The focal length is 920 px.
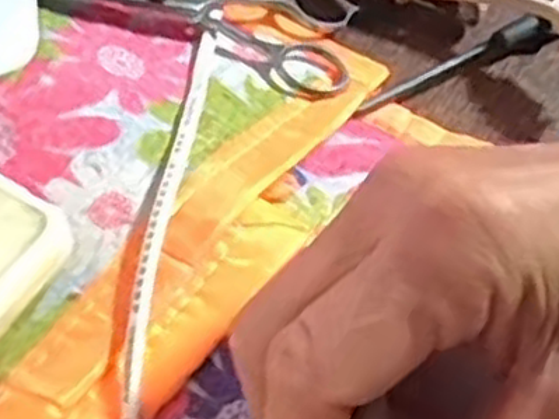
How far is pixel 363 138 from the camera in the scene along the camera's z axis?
0.33 m

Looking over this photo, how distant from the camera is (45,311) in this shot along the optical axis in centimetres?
26.1

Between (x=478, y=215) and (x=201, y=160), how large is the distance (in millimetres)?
127

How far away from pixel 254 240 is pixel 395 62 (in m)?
0.12

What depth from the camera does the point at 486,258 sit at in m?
0.18

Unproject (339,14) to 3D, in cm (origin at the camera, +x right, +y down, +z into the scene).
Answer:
(2.5, -7.7, 36.0)

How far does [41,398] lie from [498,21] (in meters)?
0.23

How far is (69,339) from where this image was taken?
257 mm

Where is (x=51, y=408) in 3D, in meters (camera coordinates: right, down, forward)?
(-0.058, 0.051, 0.248)

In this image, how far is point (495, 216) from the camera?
0.18m

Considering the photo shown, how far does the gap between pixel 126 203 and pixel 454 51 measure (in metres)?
0.15

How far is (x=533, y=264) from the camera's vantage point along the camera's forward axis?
7.27 inches

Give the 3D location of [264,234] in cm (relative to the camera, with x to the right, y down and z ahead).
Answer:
(-0.4, 0.7, 27.8)

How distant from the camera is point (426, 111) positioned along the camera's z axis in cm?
34.1

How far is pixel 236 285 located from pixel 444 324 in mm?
98

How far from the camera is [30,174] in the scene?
282 millimetres

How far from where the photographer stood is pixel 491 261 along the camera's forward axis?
0.18 metres
